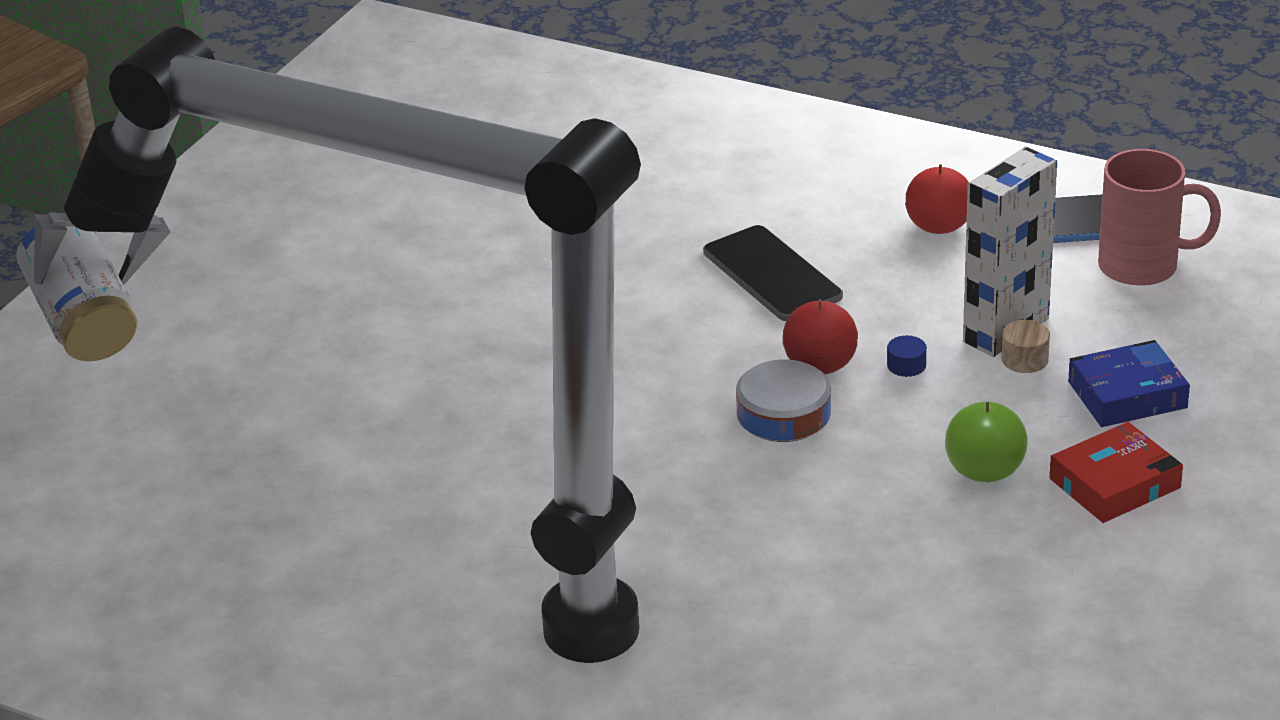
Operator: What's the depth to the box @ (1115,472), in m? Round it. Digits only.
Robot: 2.4
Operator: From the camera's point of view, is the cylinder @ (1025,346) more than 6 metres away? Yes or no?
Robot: No.
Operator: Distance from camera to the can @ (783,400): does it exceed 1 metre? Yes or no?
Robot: Yes.
